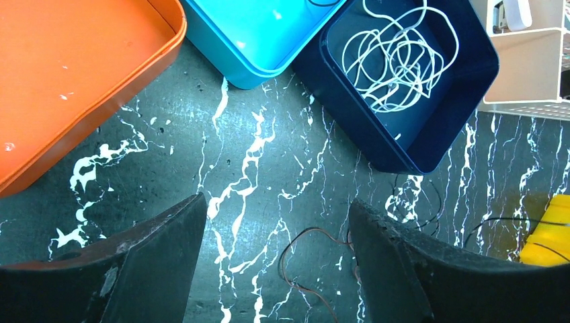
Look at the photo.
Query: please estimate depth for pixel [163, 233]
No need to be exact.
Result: 10 centimeters
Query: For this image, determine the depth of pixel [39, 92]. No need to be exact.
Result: 21 centimeters
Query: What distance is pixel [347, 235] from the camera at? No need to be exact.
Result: 33 centimeters
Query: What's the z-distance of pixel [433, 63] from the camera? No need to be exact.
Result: 33 centimeters
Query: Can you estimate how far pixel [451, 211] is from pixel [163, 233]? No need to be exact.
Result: 42 centimeters
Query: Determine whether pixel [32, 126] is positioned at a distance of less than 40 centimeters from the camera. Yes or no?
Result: Yes
